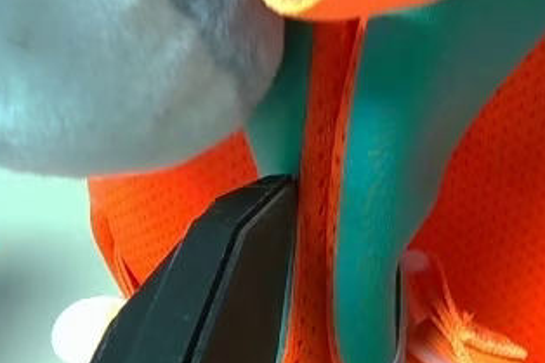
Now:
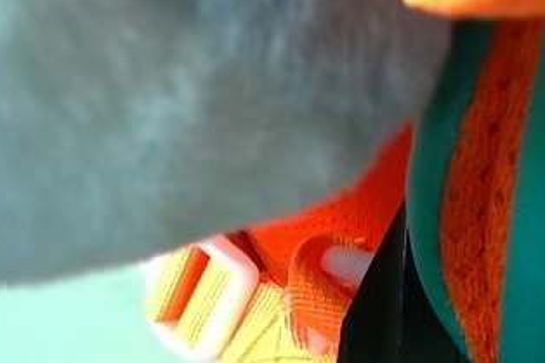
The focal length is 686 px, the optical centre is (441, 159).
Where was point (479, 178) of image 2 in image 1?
moved
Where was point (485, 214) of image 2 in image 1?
moved
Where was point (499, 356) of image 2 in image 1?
moved
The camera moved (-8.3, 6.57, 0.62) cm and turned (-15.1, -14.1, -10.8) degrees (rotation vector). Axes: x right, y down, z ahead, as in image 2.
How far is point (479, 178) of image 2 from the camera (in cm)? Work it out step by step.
In image 1: it moved, so can't triangulate
Depth ≈ 6.9 cm
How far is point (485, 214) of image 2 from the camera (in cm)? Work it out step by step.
In image 1: it moved, so can't triangulate
Depth ≈ 7.1 cm
